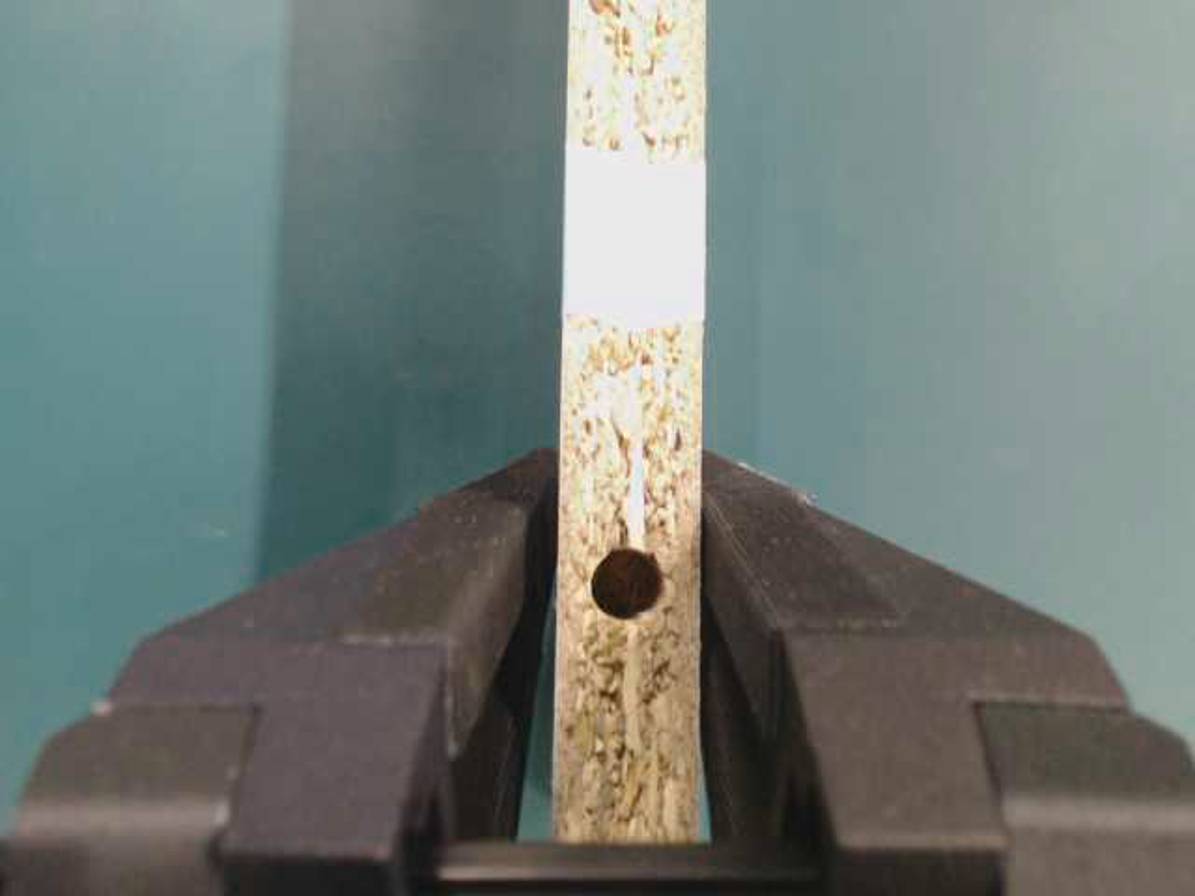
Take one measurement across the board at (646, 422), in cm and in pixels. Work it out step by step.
Real span ≈ 1.7 cm
Edges: (559, 422), (701, 422)
Span in the image = 701 − 559 = 142 px
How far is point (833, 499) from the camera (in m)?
0.16
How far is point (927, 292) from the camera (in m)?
0.16
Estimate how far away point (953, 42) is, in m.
0.16
